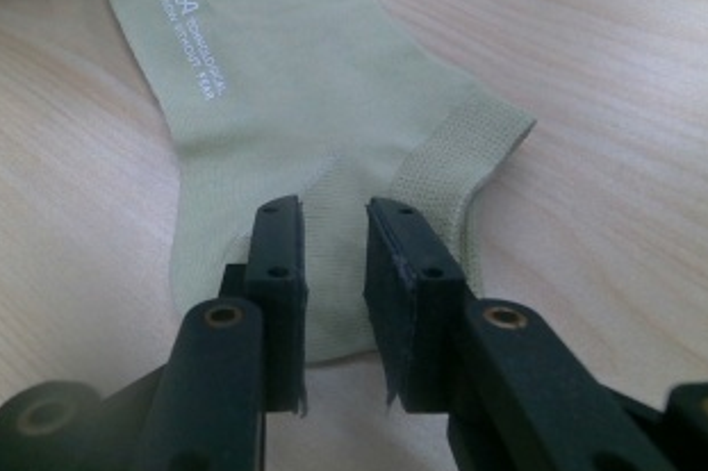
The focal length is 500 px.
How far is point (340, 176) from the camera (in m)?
0.128
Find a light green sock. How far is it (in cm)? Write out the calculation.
Location: (319, 112)
Endpoints: (178, 156), (481, 90)
Size in pixels = √((481 − 178)² + (156 − 90)²) = 310 px
Physical size ≈ 8.8 cm
Distance = focal length × physical size ÷ size in pixels = 500 × 8.8 ÷ 310 = 14.2 cm
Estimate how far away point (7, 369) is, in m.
0.117
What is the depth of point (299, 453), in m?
0.107
